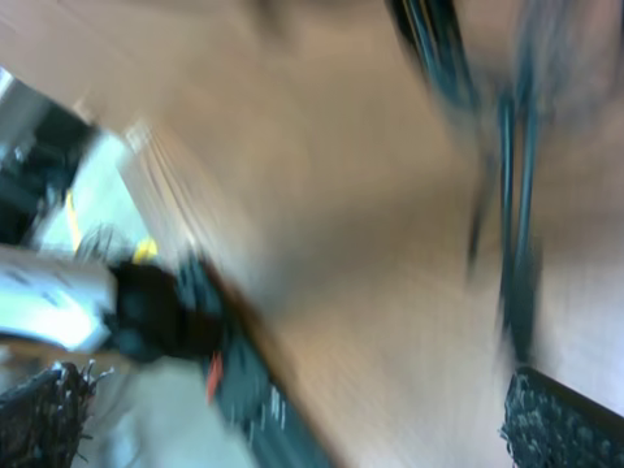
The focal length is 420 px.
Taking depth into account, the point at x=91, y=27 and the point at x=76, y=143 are 316 cm apart.
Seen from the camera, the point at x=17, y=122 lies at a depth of 313 cm.
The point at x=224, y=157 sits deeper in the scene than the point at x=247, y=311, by 15 cm.
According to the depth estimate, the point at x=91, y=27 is 72 cm from the camera.
